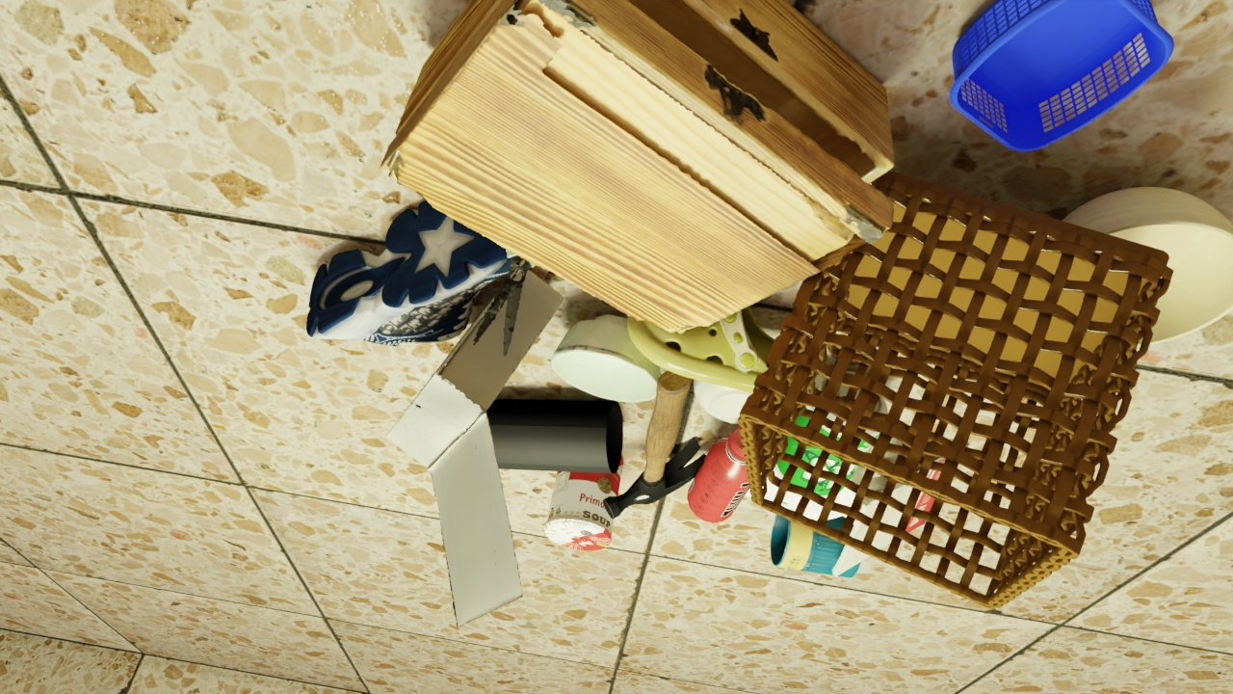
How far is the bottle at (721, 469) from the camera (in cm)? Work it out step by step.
Opposite edges: (739, 427), (694, 513)
Real span across the line of sight ≈ 11.3 cm
Span in pixels = √((739 − 694)² + (513 − 427)²) = 97 px
Focal length ≈ 880 px
Depth = focal length × real span ÷ span in pixels = 880 × 11.3 ÷ 97 = 102.5 cm
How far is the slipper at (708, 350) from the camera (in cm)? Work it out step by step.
Opposite edges: (636, 348), (772, 337)
Real span across the line of sight ≈ 13.2 cm
Span in pixels = √((772 − 636)² + (348 − 337)²) = 136 px
Depth = focal length × real span ÷ span in pixels = 880 × 13.2 ÷ 136 = 85.4 cm
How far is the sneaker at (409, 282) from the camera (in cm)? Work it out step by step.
Opposite edges: (311, 336), (474, 231)
Real span across the line of sight ≈ 19.3 cm
Span in pixels = √((474 − 311)² + (336 − 231)²) = 194 px
Depth = focal length × real span ÷ span in pixels = 880 × 19.3 ÷ 194 = 87.5 cm
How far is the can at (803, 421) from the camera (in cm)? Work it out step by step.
Opposite edges: (845, 385), (800, 487)
Real span across the line of sight ≈ 12.1 cm
Span in pixels = √((845 − 800)² + (487 − 385)²) = 111 px
Depth = focal length × real span ÷ span in pixels = 880 × 12.1 ÷ 111 = 95.9 cm
